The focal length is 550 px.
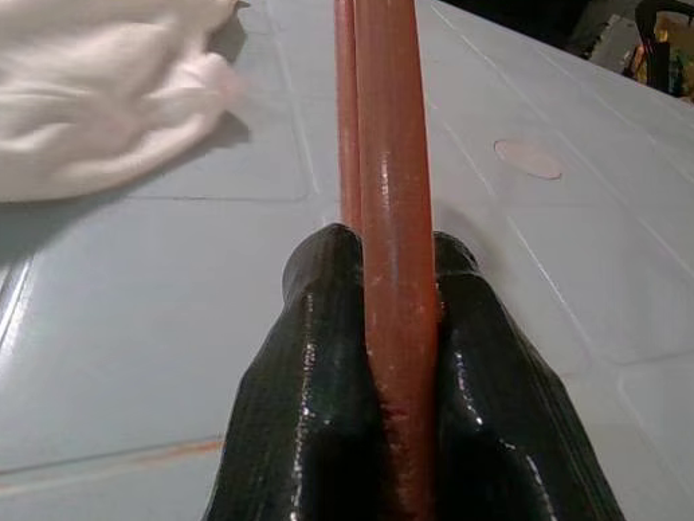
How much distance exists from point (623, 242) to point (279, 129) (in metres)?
0.210

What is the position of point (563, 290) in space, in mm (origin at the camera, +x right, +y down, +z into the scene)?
(103, 14, 264)

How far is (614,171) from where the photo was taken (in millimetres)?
408

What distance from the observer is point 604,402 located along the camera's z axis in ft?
0.708

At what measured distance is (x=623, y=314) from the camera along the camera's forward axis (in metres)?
0.265

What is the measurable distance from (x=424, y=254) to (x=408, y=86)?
0.031m

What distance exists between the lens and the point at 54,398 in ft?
0.492

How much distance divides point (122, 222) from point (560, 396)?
18.5 cm

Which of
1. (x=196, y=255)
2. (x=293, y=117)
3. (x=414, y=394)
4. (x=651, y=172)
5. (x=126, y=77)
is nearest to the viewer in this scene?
(x=414, y=394)

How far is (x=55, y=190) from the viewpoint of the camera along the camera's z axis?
8.09 inches

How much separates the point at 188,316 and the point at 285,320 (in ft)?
0.407

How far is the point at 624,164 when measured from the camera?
426 mm

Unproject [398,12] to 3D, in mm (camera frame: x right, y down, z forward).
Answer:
(9, -42, 91)

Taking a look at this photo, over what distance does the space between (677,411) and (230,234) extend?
0.193 metres

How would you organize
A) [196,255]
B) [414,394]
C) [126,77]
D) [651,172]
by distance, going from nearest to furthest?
1. [414,394]
2. [196,255]
3. [126,77]
4. [651,172]

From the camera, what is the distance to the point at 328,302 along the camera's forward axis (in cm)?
6.8

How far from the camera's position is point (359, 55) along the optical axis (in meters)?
0.091

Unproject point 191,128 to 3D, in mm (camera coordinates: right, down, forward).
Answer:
(-77, -66, 267)

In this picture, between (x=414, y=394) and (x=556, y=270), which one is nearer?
(x=414, y=394)

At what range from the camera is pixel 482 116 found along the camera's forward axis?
1.358ft

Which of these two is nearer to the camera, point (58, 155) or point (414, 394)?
point (414, 394)

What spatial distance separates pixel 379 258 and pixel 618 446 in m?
0.175

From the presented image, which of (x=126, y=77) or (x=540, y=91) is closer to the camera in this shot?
(x=126, y=77)
